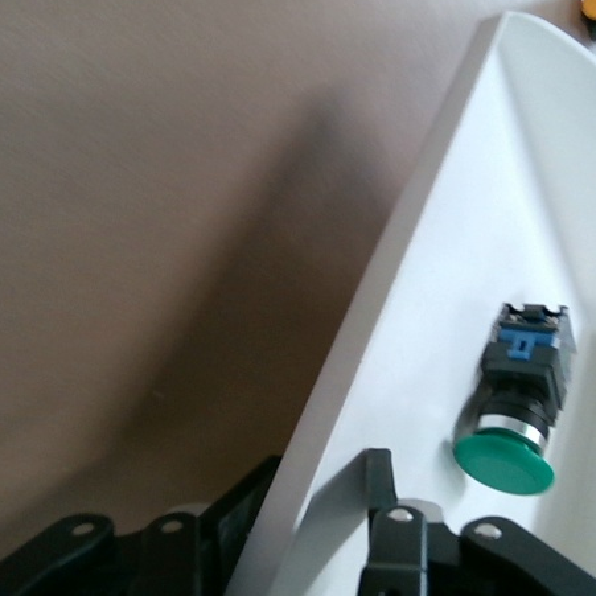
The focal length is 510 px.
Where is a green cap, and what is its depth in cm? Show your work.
Pixel: (502, 460)
Edge pixels: (458, 442), (552, 480)
Size in pixels = √((552 - 458)² + (480 - 442)²) = 101 px
Real size ≈ 3.6 cm
Depth = focal length × real size / size in pixels = 510 × 3.6 / 101 = 18.2 cm
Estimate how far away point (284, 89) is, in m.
0.227
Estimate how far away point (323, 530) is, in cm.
13.4
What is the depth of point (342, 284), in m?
0.274
